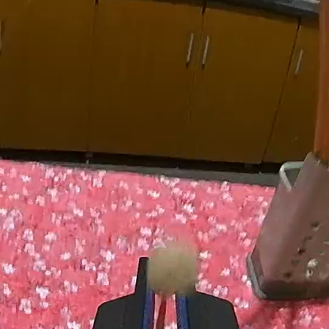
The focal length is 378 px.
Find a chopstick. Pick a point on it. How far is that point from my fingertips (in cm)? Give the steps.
Where the fingertips would meet: pixel (164, 271), depth ≈ 13.1 cm
Chopstick: pixel (171, 264), depth ≈ 11.3 cm
Ahead = object depth − fingertip depth = 11.3 − 13.1 = -1.8 cm
Right of the fingertips ≈ 0.2 cm
Down from the fingertips ≈ -0.7 cm
Total distance = √(ahead² + right² + down²) = √((-1.8)² + 0.2² + (-0.7)²) = 1.9 cm
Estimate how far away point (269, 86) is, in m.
1.42
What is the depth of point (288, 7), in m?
1.24
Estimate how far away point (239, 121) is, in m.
1.50
